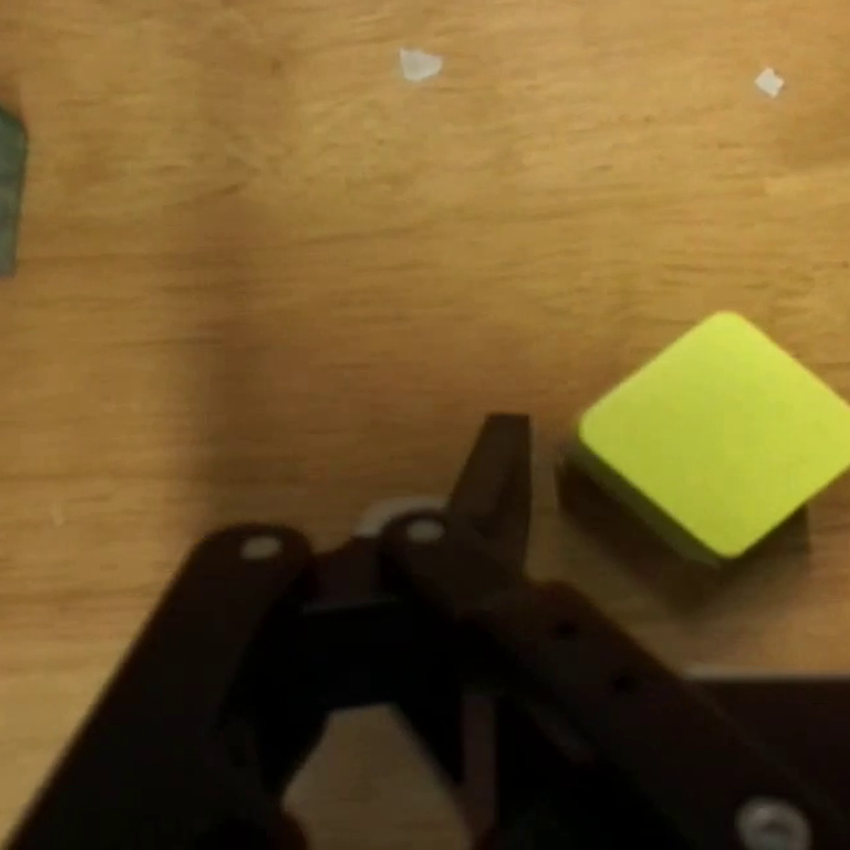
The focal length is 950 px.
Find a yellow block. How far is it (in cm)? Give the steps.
Location: (727, 434)
Opposite edges: (629, 511), (807, 367)
Apparent size = sqrt((807 - 629)^2 + (511 - 367)^2) = 229 px
True size: about 4.0 cm
Distance from the camera = focal length * true size / apparent size = 950 * 4.0 / 229 = 16.6 cm
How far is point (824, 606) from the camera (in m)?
0.183
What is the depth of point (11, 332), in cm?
18.4
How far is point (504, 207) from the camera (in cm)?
19.0
